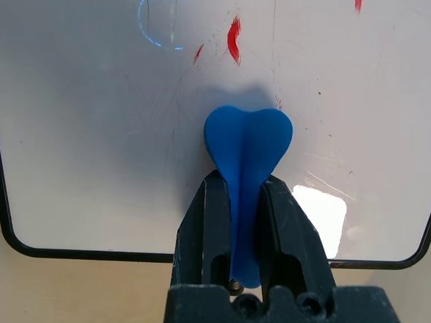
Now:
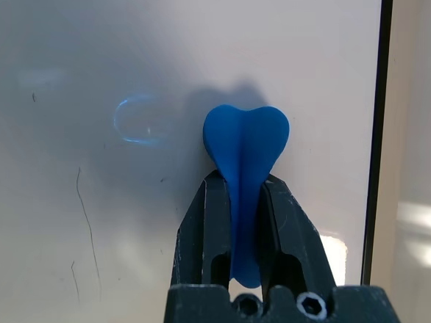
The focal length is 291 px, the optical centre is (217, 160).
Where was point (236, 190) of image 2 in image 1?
moved
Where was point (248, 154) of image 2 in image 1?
moved
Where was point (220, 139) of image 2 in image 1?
moved
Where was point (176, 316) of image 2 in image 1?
on the gripper
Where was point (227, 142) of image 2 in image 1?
moved
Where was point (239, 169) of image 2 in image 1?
moved
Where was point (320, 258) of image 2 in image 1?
on the gripper
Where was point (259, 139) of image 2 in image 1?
moved
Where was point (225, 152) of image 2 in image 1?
moved
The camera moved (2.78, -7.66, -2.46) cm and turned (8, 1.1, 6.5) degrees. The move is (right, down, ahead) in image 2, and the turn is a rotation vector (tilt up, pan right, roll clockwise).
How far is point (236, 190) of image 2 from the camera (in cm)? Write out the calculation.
Same point in image 1: it moved, so can't triangulate
Estimated depth: about 11.1 cm
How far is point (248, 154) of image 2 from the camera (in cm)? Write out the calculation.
Same point in image 1: it moved, so can't triangulate
Estimated depth: about 11.1 cm
